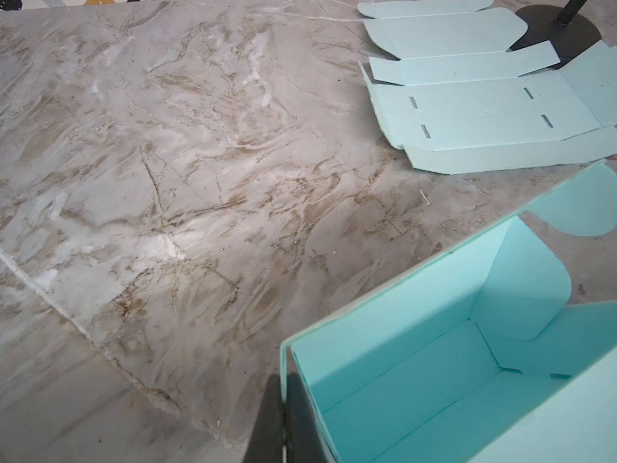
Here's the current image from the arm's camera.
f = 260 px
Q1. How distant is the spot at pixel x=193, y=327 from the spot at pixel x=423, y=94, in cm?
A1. 35.4

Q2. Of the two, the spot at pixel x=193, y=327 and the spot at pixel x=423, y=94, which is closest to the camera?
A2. spot at pixel x=193, y=327

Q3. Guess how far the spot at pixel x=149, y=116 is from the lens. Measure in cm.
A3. 29.7

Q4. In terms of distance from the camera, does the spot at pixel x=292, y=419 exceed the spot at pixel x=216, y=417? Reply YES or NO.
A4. NO

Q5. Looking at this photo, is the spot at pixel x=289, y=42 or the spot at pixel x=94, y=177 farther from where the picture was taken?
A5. spot at pixel x=289, y=42

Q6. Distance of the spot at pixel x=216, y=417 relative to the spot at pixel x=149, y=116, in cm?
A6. 30.5

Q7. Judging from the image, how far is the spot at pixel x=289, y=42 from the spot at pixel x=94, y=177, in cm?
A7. 30.1

